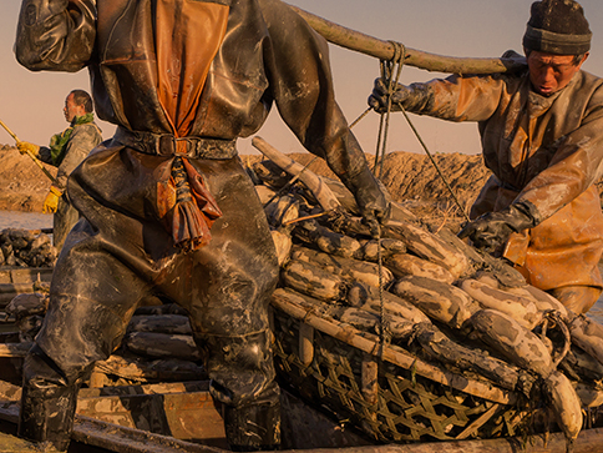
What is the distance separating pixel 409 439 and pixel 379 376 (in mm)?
350

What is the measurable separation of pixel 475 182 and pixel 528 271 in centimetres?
2699

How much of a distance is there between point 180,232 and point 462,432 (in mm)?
1601

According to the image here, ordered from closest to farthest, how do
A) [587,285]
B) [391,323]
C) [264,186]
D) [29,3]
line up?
[29,3] < [391,323] < [264,186] < [587,285]

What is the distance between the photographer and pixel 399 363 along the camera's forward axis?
10.9 ft

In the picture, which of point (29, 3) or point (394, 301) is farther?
point (394, 301)

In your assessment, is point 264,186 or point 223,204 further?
point 264,186

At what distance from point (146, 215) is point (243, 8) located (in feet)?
2.67

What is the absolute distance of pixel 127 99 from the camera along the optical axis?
9.27 feet

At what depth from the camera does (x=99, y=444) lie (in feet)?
10.0

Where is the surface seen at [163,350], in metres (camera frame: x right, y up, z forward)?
(-0.76, -0.68, 4.51)

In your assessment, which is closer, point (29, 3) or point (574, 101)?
point (29, 3)

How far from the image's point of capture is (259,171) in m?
4.29

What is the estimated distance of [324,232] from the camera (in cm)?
380

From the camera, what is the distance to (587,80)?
4.80 meters

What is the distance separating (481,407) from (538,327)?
1.53ft

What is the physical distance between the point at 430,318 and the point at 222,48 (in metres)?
1.49

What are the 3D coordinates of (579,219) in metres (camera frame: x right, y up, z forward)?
(1.58, 0.05, 4.93)

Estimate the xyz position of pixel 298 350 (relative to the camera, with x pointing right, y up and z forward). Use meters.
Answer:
(-0.02, -0.55, 3.72)

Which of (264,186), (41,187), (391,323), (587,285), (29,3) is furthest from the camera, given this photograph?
(41,187)

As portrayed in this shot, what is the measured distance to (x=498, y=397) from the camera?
342cm

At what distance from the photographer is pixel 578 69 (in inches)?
189

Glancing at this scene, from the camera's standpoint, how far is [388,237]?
3.85 metres
